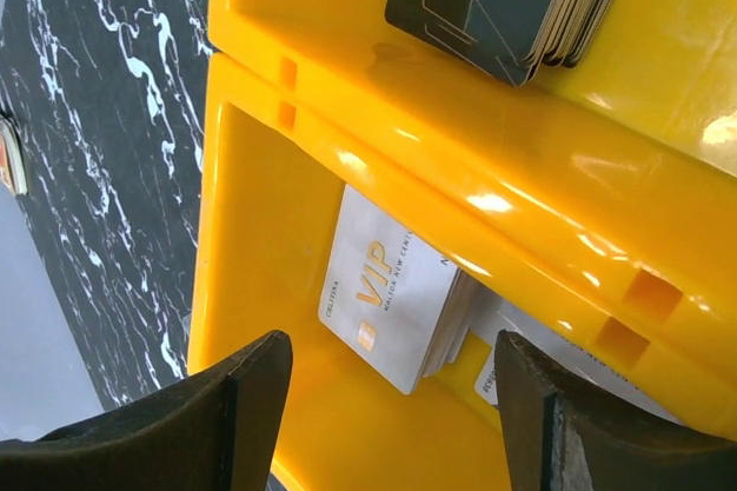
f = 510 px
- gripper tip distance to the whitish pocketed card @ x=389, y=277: 0.03 meters
